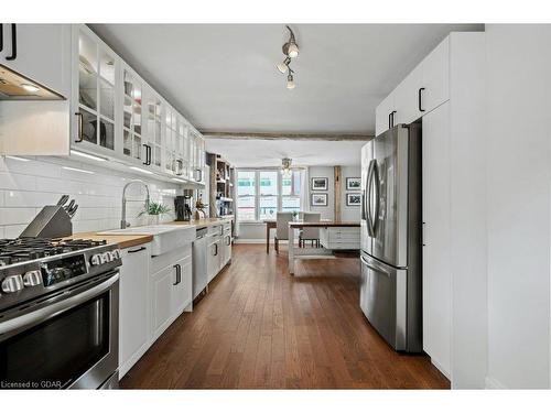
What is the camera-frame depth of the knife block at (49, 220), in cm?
184.5
